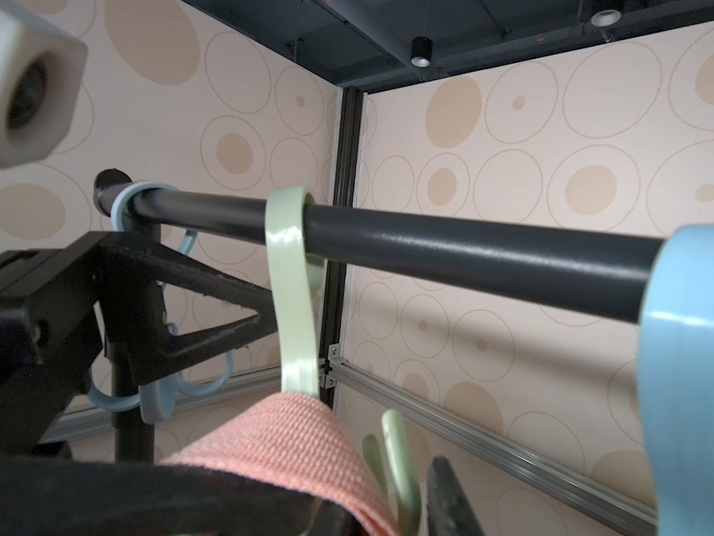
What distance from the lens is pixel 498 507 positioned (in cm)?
49.7

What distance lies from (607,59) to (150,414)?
55.6 cm

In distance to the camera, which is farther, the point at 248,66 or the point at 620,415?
the point at 248,66

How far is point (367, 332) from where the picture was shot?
0.690 metres

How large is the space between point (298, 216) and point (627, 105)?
45.9 cm

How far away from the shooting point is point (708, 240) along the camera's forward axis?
5.9 centimetres

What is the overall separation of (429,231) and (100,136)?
50.1cm

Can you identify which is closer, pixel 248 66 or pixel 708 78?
pixel 708 78

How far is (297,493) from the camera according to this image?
86 millimetres

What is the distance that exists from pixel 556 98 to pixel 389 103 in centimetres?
30.4

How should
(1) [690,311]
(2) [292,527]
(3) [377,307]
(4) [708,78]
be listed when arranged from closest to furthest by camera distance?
(1) [690,311], (2) [292,527], (4) [708,78], (3) [377,307]

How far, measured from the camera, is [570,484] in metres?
0.405

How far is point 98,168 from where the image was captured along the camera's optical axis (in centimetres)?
46.0

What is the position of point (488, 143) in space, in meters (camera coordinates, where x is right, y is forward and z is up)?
(0.200, 0.510, 0.175)

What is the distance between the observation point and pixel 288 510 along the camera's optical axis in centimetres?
8.7

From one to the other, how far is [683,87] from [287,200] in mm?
469

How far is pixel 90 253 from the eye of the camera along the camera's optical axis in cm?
15.0

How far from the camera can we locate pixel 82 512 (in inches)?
2.64

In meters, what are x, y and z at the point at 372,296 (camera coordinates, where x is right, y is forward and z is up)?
(0.034, 0.681, -0.054)

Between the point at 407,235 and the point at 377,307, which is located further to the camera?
the point at 377,307

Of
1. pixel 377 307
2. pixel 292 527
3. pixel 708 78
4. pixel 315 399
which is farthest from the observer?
pixel 377 307

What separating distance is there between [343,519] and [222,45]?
2.007ft

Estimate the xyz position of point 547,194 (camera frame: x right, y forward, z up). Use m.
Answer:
(0.260, 0.448, 0.093)
